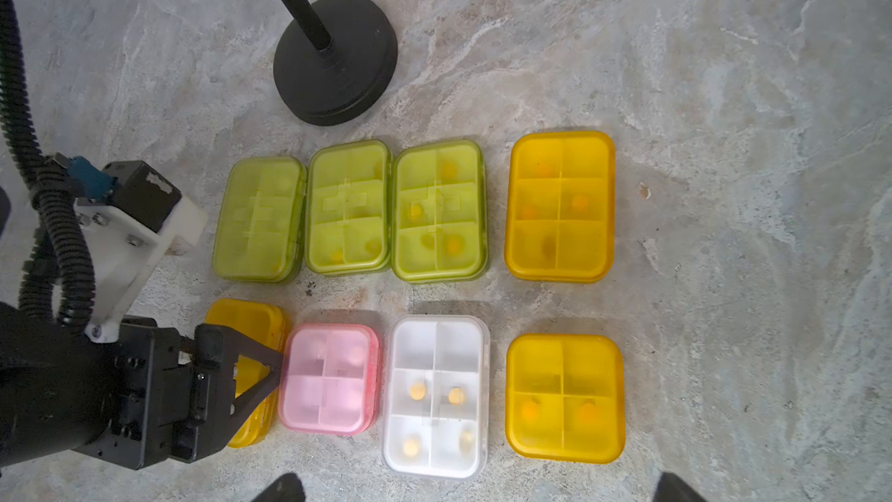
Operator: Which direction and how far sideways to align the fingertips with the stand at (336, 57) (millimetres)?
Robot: 122 mm to the left
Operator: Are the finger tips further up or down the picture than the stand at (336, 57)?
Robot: down
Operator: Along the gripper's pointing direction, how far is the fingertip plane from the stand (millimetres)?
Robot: approx. 299 mm
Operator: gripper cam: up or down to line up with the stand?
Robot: up
